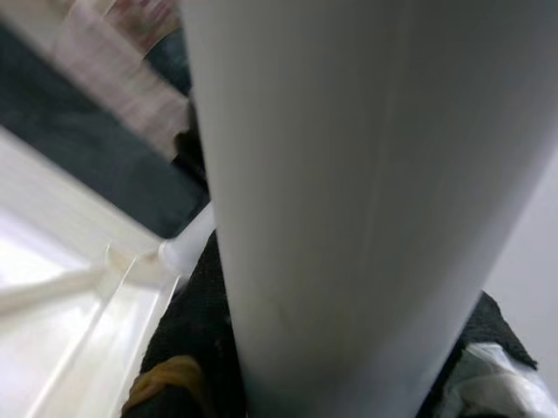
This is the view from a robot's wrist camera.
<question>Where along the depth axis is point <120, 82>, counting from the camera, in inches?</question>
<answer>41.6</answer>
<question>Depth of point <302, 133> from the viewer, in inches?</question>
<answer>1.8</answer>
<question>How far is point <223, 322> from where the picture was taken, in inches?</question>
<answer>2.6</answer>
<question>Point <18, 163>: more than 20 inches from the lens or not? (Y/N)</question>
<answer>N.</answer>
<question>Tell me the distance between the camera and point <76, 387>. [inches]</question>
<answer>10.2</answer>
<question>Estimate the real-world distance between point <222, 313> and point <302, 133>. [inches]</question>
<answer>1.5</answer>
<question>What depth would a depth sensor at the camera report for point <316, 349>, in inches?</question>
<answer>2.4</answer>
